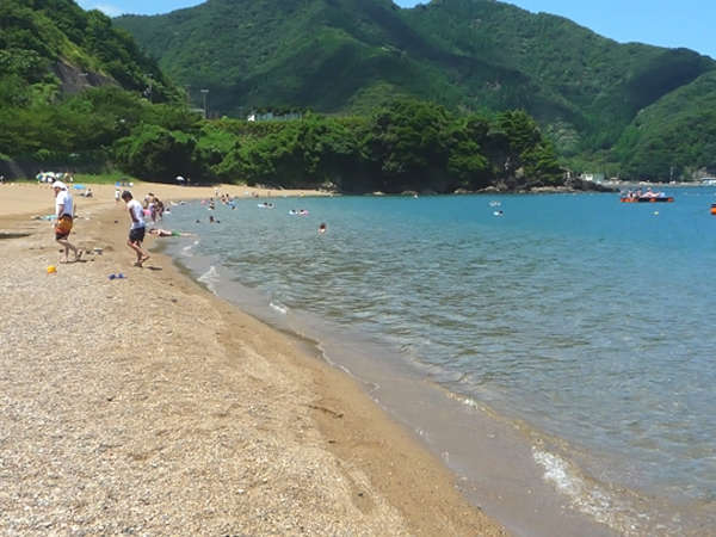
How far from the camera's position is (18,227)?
29797mm

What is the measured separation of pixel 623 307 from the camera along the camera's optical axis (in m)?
16.9

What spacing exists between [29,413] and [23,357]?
93.3 inches

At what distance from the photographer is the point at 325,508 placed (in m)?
5.16

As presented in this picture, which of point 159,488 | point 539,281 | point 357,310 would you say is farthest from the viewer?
point 539,281

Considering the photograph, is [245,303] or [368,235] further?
[368,235]

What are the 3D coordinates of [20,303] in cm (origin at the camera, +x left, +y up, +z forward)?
(660, -69, 1213)

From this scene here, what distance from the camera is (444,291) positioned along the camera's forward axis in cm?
1869

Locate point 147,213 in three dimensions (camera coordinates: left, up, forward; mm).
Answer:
(12805, 3374, 37656)

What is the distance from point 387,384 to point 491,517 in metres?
4.24

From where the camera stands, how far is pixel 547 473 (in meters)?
6.93

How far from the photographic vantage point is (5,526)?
4.35 m

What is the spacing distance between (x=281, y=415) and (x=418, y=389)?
9.88 ft

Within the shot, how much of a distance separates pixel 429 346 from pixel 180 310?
17.0ft

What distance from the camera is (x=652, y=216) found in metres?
72.7

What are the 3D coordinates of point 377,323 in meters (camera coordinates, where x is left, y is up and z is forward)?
(-0.46, -1.29, 14.34)

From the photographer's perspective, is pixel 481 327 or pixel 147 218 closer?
pixel 481 327

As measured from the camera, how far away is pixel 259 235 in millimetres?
36781

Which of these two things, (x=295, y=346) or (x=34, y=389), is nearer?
(x=34, y=389)

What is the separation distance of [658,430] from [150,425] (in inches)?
255

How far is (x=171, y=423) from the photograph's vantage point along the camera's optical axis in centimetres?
659

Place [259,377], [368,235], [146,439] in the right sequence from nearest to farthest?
[146,439]
[259,377]
[368,235]

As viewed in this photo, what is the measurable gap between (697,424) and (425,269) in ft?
51.1
